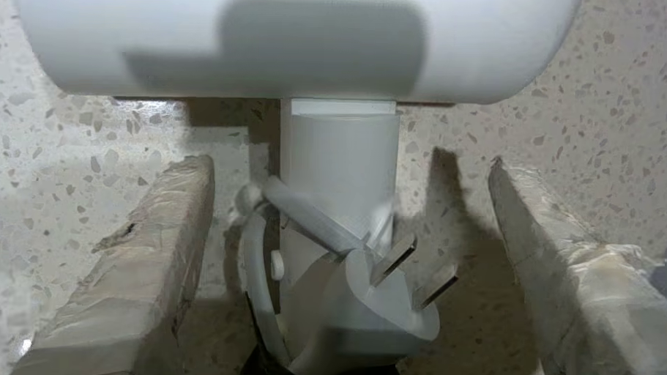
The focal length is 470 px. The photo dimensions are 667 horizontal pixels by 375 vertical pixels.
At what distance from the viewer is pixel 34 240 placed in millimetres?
144

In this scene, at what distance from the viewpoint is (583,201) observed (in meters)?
0.187

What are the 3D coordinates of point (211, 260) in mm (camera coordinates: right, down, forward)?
(-42, 25, 159)

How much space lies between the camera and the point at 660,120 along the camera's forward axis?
18.7 cm

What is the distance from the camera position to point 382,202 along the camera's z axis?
0.408 ft

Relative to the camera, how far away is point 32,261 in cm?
14.5

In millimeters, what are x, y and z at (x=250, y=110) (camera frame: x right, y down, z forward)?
(-28, -25, 155)

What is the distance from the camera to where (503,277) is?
0.187 m

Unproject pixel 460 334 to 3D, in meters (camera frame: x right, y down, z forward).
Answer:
(0.051, 0.059, 0.187)

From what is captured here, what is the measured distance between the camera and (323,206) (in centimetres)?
12.1

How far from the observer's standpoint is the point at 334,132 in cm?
11.8

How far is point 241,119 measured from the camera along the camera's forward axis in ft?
0.508

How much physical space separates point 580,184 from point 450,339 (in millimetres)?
79
